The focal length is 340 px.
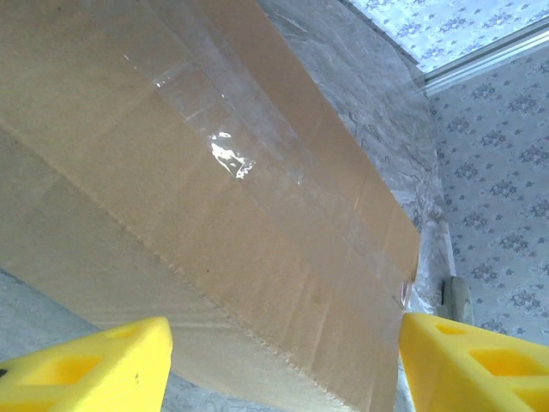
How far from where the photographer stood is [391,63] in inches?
26.33

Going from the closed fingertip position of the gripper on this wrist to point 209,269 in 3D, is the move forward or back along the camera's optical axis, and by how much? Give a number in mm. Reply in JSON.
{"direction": "forward", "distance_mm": 19}

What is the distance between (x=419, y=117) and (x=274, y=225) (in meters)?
0.69

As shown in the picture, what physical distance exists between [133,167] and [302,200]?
0.07 metres

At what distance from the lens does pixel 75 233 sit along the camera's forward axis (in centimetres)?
11.2

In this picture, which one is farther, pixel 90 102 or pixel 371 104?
pixel 371 104

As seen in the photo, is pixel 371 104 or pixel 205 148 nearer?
pixel 205 148

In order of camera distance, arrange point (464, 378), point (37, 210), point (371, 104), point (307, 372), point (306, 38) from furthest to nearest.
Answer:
point (371, 104) → point (306, 38) → point (307, 372) → point (37, 210) → point (464, 378)

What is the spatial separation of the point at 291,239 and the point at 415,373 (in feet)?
0.23

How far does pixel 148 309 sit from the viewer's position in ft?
0.47

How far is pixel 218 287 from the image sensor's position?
113 millimetres

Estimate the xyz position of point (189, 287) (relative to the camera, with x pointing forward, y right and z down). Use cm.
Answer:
(10.9, -2.9, 2.6)

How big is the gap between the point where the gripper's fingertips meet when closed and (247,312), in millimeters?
30

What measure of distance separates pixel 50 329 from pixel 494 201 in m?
0.81

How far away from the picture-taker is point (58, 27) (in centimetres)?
9.2

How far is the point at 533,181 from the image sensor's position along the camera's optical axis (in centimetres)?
68.0

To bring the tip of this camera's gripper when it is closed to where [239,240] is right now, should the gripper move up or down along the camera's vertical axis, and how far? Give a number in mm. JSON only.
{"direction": "up", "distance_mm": 23}

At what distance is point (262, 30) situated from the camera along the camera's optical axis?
15.8cm

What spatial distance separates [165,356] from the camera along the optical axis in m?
0.09

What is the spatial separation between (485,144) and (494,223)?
0.18m

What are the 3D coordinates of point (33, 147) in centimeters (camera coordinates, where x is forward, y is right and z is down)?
(8.5, -6.3, -1.5)

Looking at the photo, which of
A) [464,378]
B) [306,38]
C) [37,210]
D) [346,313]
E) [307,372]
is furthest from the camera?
[306,38]

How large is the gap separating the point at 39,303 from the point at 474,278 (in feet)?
2.60

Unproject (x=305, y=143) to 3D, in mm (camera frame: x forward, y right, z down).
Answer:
(162, 13, -30)

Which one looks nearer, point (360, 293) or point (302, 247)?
point (302, 247)

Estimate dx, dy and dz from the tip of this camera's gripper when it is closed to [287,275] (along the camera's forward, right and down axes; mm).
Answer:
(43, 2, -7)

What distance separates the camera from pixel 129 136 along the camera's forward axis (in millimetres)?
101
